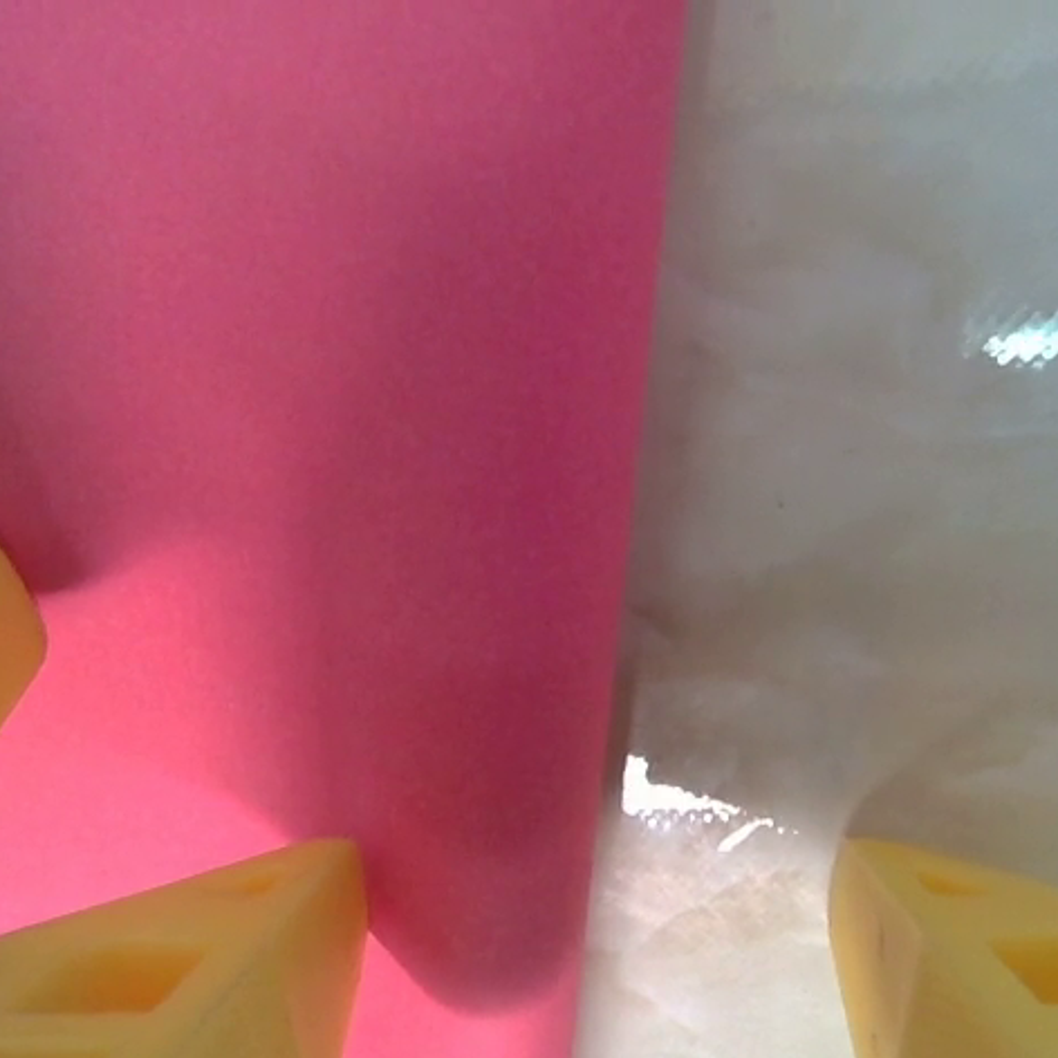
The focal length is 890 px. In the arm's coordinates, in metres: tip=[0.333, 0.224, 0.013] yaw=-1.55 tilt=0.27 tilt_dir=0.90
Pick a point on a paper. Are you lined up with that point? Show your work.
Paper: at (281, 337)
Going straight down, the gripper lands at: (605, 867)
Error right in the picture ≈ -0.030 m
Error up in the picture ≈ 0.056 m
Picture right, in the arm's axes = (cos(yaw), sin(yaw)) = (cos(-1.55), sin(-1.55)) = (0.021, -1.000)
Picture up, in the arm's axes = (-sin(yaw), cos(yaw)) = (1.000, 0.021)
Move = error right × picture right + error up × picture up = -0.030 × (0.021, -1.000) + 0.056 × (1.000, 0.021) = (0.055, 0.031) m
New position = tip + move = (0.333, 0.224) + (0.055, 0.031) = (0.388, 0.255) m
Length of the move = √(0.055² + 0.031²) = 0.063 m
Lined up (within 0.02 m)? 0.063 ≥ 0.02, so no
